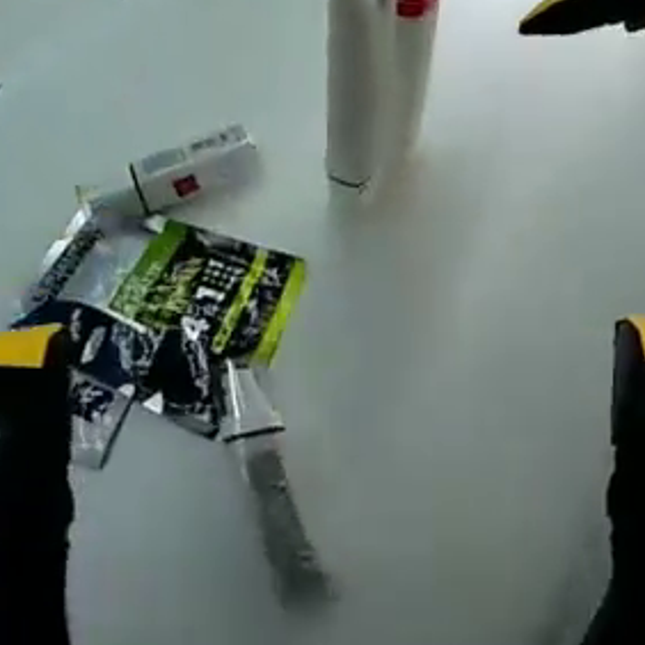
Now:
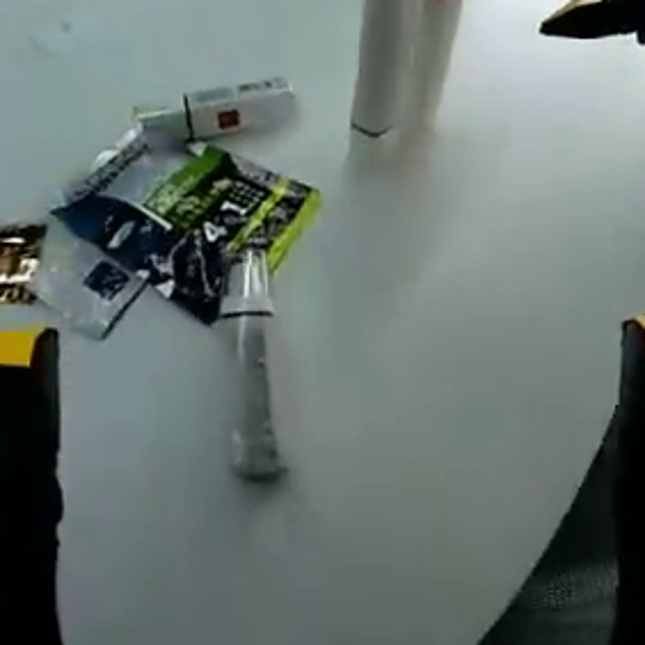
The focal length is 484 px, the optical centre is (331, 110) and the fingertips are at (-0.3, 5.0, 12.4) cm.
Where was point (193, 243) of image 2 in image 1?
[173, 344]
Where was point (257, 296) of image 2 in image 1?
[261, 409]
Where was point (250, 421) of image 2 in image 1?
[276, 546]
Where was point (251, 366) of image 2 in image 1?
[268, 490]
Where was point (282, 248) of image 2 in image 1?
[274, 335]
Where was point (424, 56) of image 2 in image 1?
[401, 87]
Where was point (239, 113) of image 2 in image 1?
[196, 177]
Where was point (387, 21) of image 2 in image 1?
[358, 55]
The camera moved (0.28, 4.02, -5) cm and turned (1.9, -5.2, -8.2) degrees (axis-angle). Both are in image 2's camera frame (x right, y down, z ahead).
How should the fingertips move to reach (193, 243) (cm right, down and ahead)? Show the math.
In image 1: (173, 344)
Lens distortion: too large to triangulate
Depth by eye ≈ 28.1 cm
Right of the camera ≈ -8.5 cm
Down from the camera ≈ 8.2 cm
From the fingertips = (right, down, depth) − fingertips = (-8.5, 8.2, 28.1) − (-0.3, 5.0, 12.4) = (-8.2, 3.2, 15.7) cm
Would the fingertips close on that exact spot? no
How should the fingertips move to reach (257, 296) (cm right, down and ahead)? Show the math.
In image 1: (261, 409)
Lens distortion: too large to triangulate
Depth by eye ≈ 23.2 cm
Right of the camera ≈ -3.8 cm
Down from the camera ≈ 9.5 cm
From the fingertips = (right, down, depth) − fingertips = (-3.8, 9.5, 23.2) − (-0.3, 5.0, 12.4) = (-3.5, 4.5, 10.8) cm
Would the fingertips close on that exact spot? no
